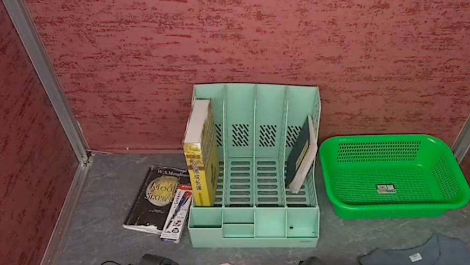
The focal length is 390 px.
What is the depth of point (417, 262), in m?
0.977
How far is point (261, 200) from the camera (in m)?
1.115
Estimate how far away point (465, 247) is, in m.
1.013
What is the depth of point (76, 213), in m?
1.114
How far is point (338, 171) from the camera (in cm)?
117.8
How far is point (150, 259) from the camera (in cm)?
70.5
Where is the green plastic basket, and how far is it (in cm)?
(365, 177), 117.1 cm
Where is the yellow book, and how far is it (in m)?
(203, 158), 0.910 m
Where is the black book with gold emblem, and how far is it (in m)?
(149, 210), 1.068 m
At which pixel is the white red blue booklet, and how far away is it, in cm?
(178, 211), 104.8 cm
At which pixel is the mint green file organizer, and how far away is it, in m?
(268, 160), 1.205 m
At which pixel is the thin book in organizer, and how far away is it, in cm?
(302, 158), 102.9 cm
